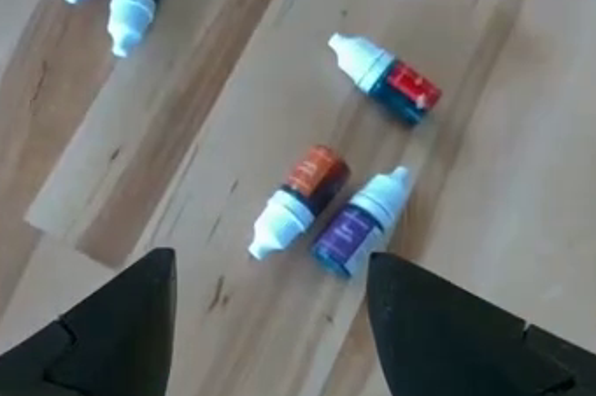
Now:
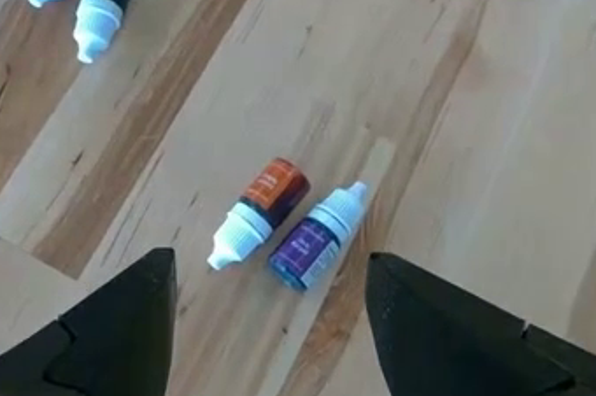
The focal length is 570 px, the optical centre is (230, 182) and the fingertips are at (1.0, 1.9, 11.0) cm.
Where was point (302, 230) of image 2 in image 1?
[345, 217]
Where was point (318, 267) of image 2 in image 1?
[362, 253]
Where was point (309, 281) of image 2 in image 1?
[353, 268]
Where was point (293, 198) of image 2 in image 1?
[334, 185]
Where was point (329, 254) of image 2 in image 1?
[372, 240]
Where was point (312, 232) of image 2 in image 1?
[356, 218]
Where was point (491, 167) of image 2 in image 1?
[538, 148]
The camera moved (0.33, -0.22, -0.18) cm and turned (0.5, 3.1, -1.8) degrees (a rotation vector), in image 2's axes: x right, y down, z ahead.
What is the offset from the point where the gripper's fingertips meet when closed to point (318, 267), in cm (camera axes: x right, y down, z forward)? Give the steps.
Same point in image 1: (362, 253)
Lens distortion: small
Without the rotation = (362, 253) rotated by (-0.5, -3.1, 1.8) degrees = (328, 261)
Shift in x = 328 - 318 = 10 px
Pixels from centre = 328 - 230 = 98 px
Depth = (focal length · move right - pixels from centre · move ahead) / shift = (570 · 0.33 - 98 · (-0.18)) / 10 = (188.1 - (-17.64)) / 10 = 205.74 / 10 = 20.6 cm
Right of the camera = (x - centre x) · depth / focal length = (318 - 230) · 20.6 / 570 = 3.2 cm
Down from the camera = (y - centre y) · depth / focal length = (267 - 182) · 20.6 / 570 = 3.1 cm
Offset = (right, down, depth) - fingertips = (3.2, 3.1, 20.6) - (1.0, 1.9, 11.0) = (2.2, 1.2, 9.6) cm
Would the fingertips close on that exact spot? no
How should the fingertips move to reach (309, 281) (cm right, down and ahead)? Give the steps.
Same point in image 1: (353, 268)
Lens distortion: small
Without the rotation = (353, 268) rotated by (-0.5, -3.1, 1.8) degrees = (318, 276)
Shift in x = 318 - 309 = 9 px, too small to triangulate
Depth by eye ≈ 20.8 cm
Right of the camera = (x - centre x) · depth / focal length = (309 - 230) · 20.8 / 570 = 2.9 cm
Down from the camera = (y - centre y) · depth / focal length = (281 - 182) · 20.8 / 570 = 3.6 cm
Offset = (right, down, depth) - fingertips = (2.9, 3.6, 20.8) - (1.0, 1.9, 11.0) = (1.9, 1.7, 9.8) cm
Would the fingertips close on that exact spot? no
